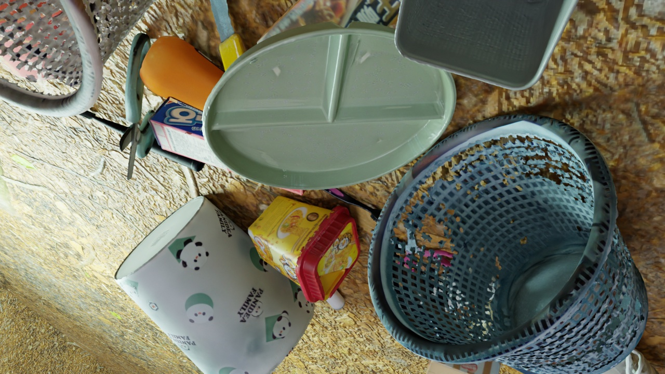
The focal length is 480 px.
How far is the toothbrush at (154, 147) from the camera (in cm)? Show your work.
Edge pixels: (84, 112), (201, 169)
Real size across the line of sight: about 19.2 cm
Size in the image = sqrt((201 - 84)^2 + (169 - 112)^2) = 130 px
Depth = focal length * real size / size in the image = 480 * 19.2 / 130 = 70.9 cm
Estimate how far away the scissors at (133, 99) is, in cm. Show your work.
Edge pixels: (132, 42), (132, 174)
Real size across the line of sight: about 16.3 cm
Size in the image = 174 - 42 = 132 px
Depth = focal length * real size / size in the image = 480 * 16.3 / 132 = 59.3 cm
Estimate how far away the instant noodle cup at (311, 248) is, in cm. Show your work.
Edge pixels: (270, 204), (347, 274)
Real size across the line of sight: about 14.6 cm
Size in the image = sqrt((347 - 270)^2 + (274 - 204)^2) = 104 px
Depth = focal length * real size / size in the image = 480 * 14.6 / 104 = 67.4 cm
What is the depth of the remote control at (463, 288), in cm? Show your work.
Edge pixels: (416, 285), (501, 285)
Real size across the line of sight: about 12.1 cm
Size in the image = 501 - 416 = 85 px
Depth = focal length * real size / size in the image = 480 * 12.1 / 85 = 68.3 cm
